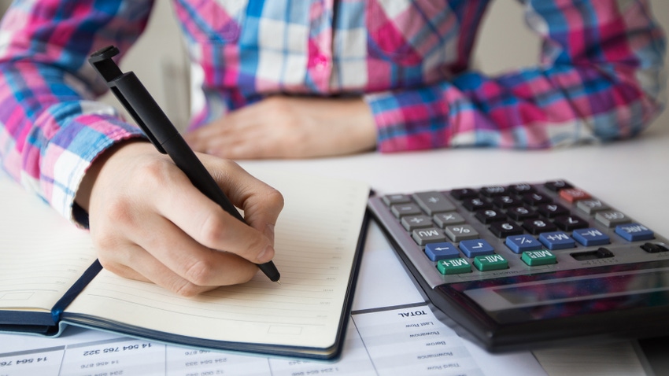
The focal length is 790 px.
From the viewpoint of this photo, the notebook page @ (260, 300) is 0.352 m away.
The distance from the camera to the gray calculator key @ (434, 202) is 0.435 m.
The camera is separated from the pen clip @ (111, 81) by 0.322 m.
